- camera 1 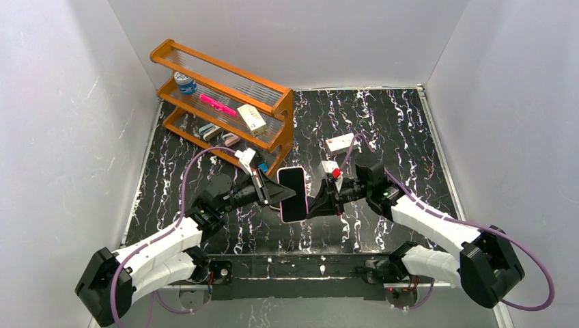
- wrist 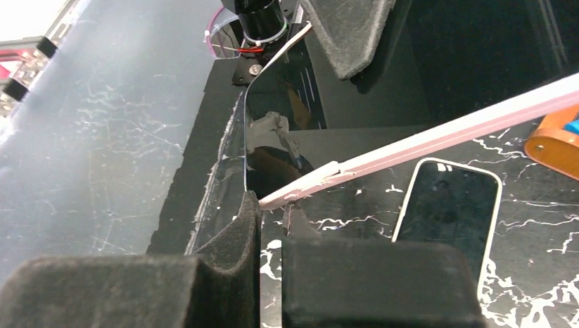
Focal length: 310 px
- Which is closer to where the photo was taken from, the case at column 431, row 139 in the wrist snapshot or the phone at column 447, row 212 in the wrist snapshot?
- Comparing the case at column 431, row 139 in the wrist snapshot with the phone at column 447, row 212 in the wrist snapshot, the nearer to the camera is the case.
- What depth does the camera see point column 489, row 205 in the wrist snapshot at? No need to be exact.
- The estimated depth of point column 489, row 205 in the wrist snapshot from the camera is 0.26m.
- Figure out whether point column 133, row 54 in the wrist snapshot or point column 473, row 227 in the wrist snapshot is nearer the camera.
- Between point column 473, row 227 in the wrist snapshot and point column 133, row 54 in the wrist snapshot, the one closer to the camera is point column 473, row 227 in the wrist snapshot.
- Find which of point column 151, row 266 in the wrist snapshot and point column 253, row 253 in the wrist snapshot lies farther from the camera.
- Of point column 151, row 266 in the wrist snapshot and point column 253, row 253 in the wrist snapshot, the more remote from the camera is point column 253, row 253 in the wrist snapshot.
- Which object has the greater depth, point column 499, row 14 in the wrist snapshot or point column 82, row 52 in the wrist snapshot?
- For point column 499, row 14 in the wrist snapshot versus point column 82, row 52 in the wrist snapshot, the deeper object is point column 82, row 52 in the wrist snapshot.
